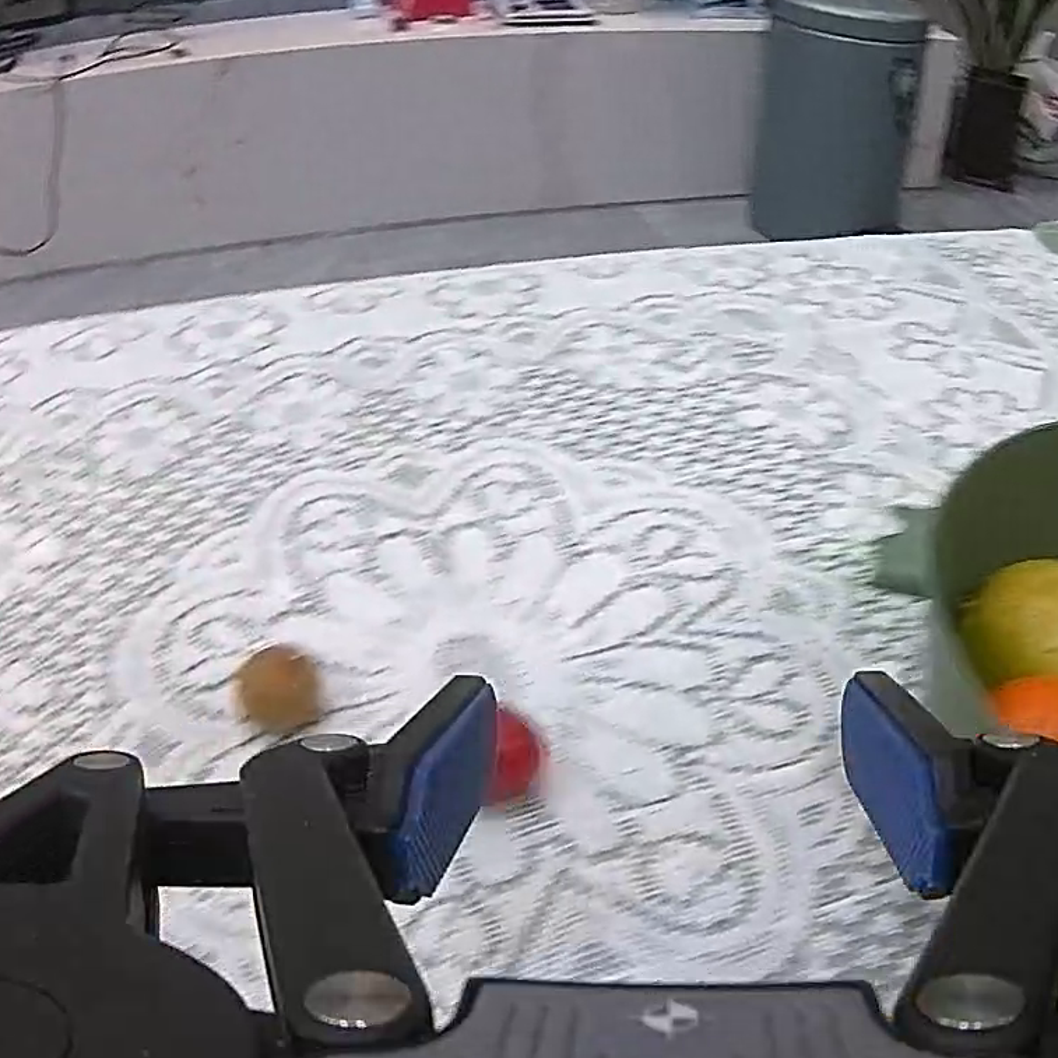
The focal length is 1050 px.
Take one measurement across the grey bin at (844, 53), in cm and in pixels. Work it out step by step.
Actual size ≈ 23.7 cm
Edges: (762, 107), (912, 124)
Size in pixels = √((912 - 762)² + (124 - 107)²) = 151 px
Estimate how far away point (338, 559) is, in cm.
37.2
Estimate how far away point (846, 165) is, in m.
1.560
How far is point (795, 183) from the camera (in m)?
1.608
